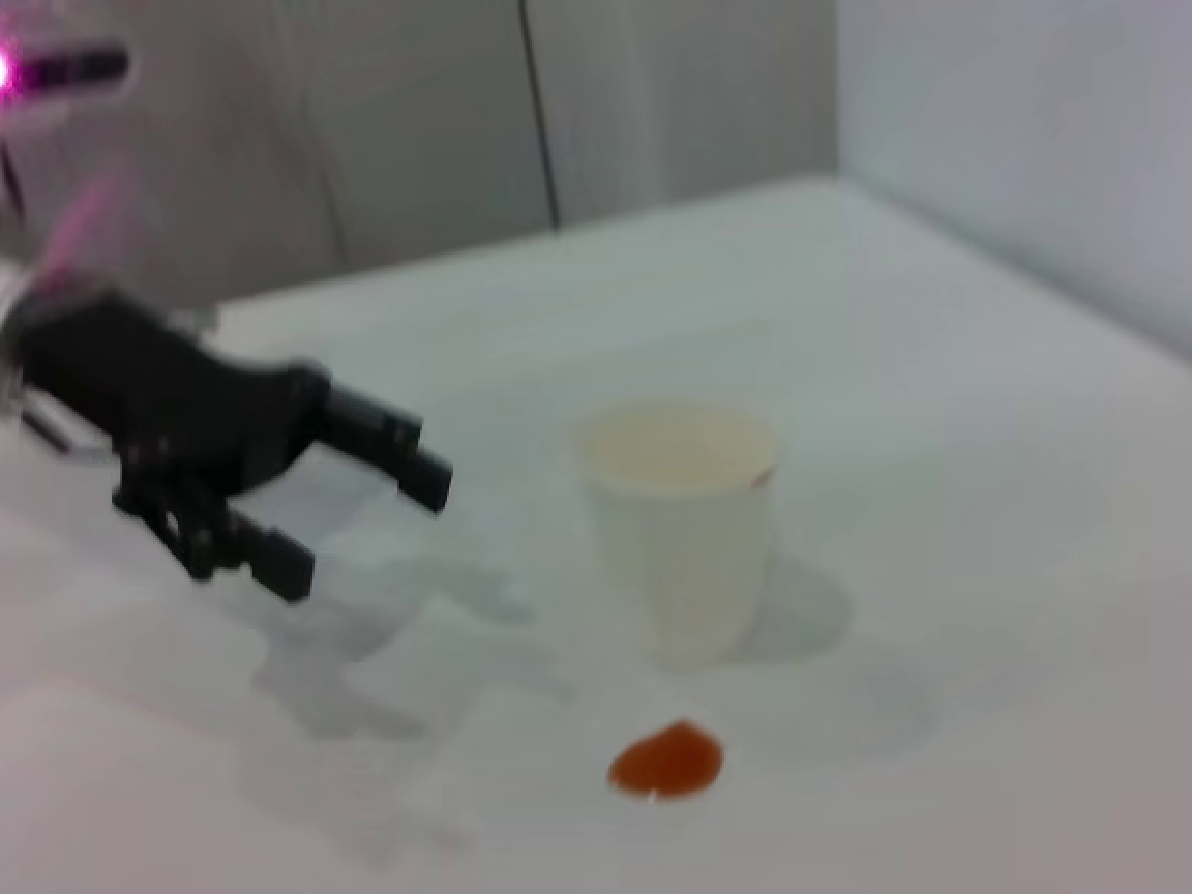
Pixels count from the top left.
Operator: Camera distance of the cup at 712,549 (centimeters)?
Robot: Approximately 42.7cm.
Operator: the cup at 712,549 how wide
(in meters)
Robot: Approximately 0.060m.
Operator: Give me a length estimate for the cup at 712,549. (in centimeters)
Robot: Approximately 9.9cm.
